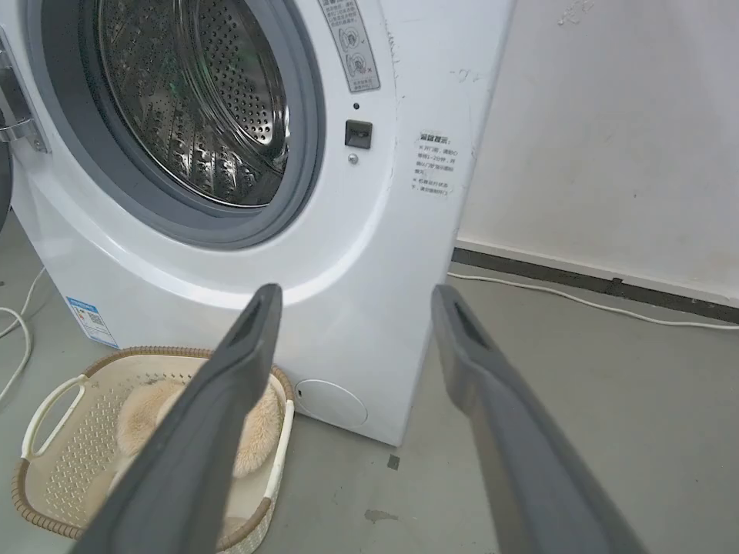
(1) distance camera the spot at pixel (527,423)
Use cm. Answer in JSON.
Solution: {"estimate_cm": 7.2}
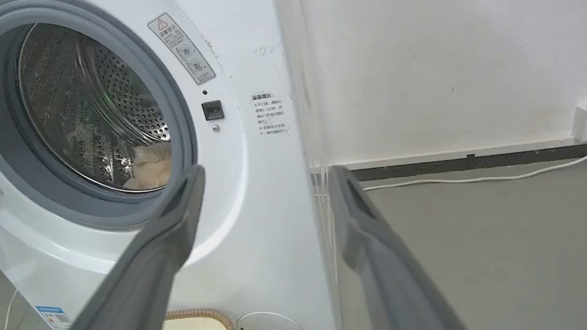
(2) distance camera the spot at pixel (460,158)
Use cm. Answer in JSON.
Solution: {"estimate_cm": 91.7}
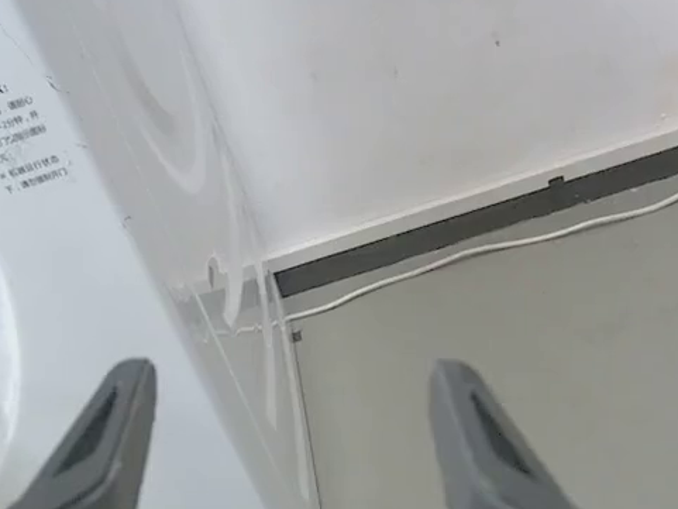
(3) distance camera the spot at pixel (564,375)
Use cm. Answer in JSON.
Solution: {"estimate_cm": 74.2}
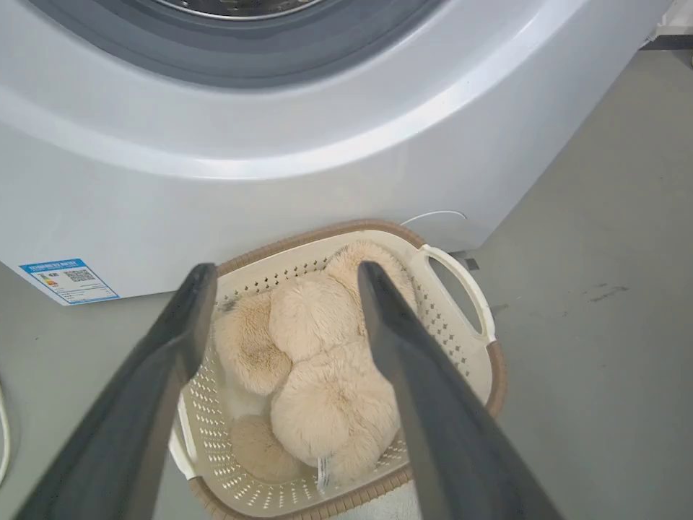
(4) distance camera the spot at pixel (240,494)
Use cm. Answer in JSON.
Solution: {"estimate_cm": 28.8}
